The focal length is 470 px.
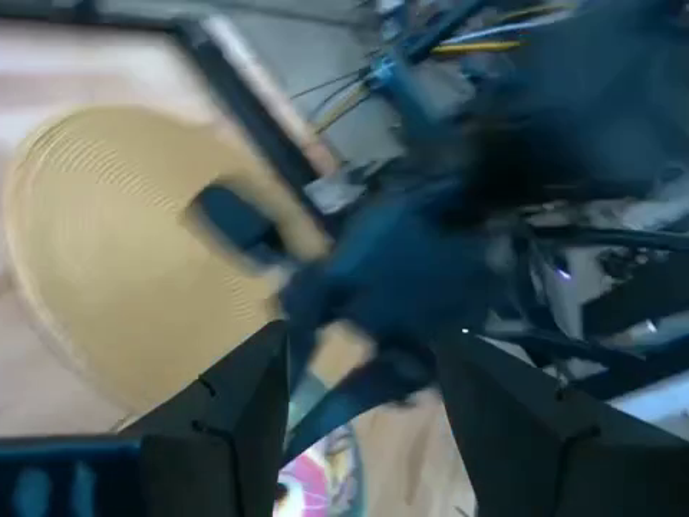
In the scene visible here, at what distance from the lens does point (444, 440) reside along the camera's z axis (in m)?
0.692

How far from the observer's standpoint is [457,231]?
0.190 meters

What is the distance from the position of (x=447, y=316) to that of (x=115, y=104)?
1.809 ft

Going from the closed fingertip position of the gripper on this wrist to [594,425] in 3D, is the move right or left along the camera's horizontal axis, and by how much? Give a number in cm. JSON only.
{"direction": "right", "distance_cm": 2.8}

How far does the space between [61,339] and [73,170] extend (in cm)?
19.6

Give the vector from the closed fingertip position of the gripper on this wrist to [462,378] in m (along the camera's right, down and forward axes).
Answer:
(0.017, 0.004, -0.016)

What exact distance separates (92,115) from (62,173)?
0.114m

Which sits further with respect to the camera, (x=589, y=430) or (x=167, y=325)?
(x=167, y=325)

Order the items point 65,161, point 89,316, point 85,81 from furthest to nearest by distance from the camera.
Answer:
point 85,81 > point 65,161 > point 89,316

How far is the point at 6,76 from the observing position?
465 millimetres

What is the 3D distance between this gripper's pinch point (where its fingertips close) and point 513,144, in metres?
0.110

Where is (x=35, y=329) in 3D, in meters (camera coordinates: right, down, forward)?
(-0.235, 0.054, 0.342)

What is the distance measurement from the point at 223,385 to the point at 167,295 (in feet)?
1.372

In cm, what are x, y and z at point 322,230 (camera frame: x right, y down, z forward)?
(-3.3, -4.1, 68.0)

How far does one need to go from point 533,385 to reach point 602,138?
0.435ft

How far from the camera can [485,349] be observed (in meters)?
0.092

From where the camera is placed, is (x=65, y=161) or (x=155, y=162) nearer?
(x=65, y=161)

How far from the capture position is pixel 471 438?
0.090 meters

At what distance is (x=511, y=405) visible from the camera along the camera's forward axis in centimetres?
7.5

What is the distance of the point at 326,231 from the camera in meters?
0.676

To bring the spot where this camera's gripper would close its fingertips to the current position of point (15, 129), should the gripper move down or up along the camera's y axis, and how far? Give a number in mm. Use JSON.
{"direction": "up", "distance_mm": 145}

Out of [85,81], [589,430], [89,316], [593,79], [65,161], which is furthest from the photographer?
[85,81]

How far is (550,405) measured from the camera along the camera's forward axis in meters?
0.070

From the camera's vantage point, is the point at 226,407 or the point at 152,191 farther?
the point at 152,191

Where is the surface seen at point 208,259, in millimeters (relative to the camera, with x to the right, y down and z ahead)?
(-158, 1, 536)

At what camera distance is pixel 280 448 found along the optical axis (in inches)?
3.78

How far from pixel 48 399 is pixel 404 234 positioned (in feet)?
0.962
